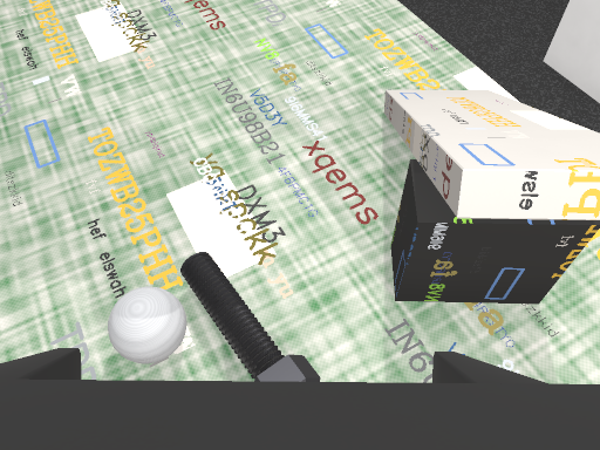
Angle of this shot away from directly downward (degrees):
35
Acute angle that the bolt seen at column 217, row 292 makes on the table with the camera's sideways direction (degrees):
54
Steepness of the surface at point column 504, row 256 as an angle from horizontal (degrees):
90
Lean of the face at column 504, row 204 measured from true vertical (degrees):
33
